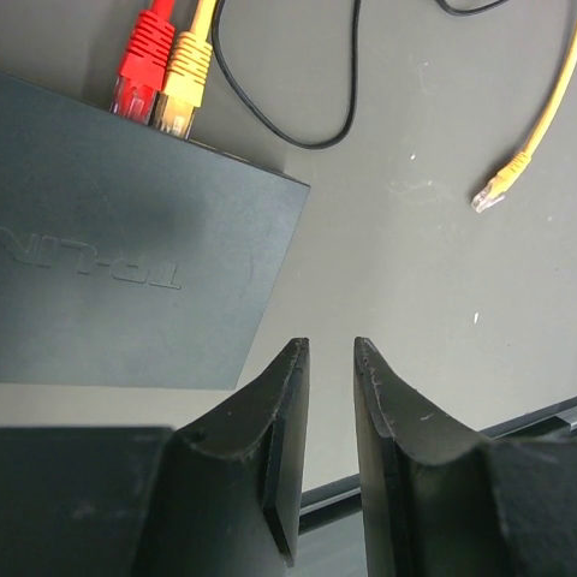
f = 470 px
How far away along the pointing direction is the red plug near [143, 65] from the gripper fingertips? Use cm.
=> 7.3cm from the fingertips.
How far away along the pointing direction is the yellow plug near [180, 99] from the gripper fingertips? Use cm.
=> 7.4cm from the fingertips.
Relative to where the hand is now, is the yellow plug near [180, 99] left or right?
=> Left, as far as I can tell.
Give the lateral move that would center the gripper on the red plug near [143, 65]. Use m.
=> My estimate is 0.062m left.
